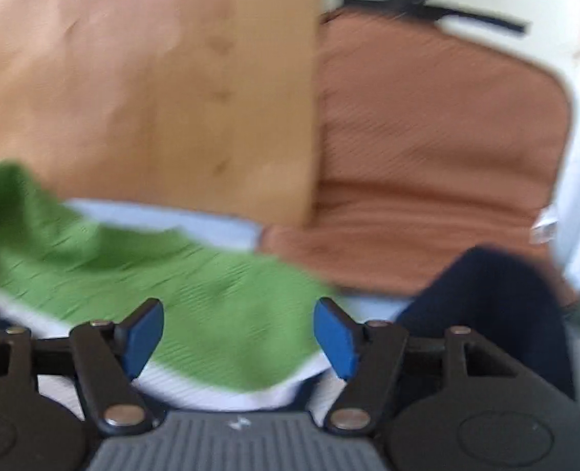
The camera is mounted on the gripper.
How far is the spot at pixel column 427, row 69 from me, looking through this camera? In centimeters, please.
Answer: Roughly 26.9 centimeters.
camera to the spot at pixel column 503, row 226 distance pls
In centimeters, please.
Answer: Roughly 31.5 centimeters.
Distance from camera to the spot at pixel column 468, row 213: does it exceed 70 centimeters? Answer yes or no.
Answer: No.
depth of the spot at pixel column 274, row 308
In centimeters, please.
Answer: Roughly 27.4 centimeters.
